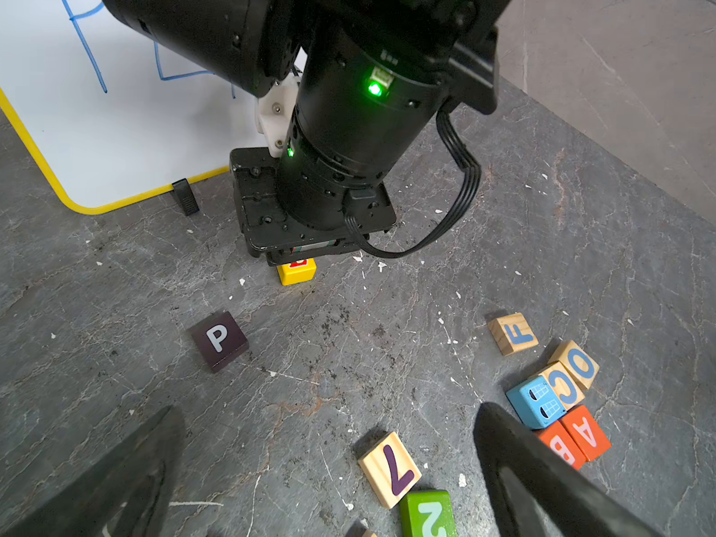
Before grasping the whiteboard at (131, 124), what lateral and vertical alignment move is needed (inches)? -> 6.2 in to the left, then 2.7 in up
Which is closest to the pincers, the yellow block at (296, 273) or the plain wooden block at (510, 329)? -> the yellow block
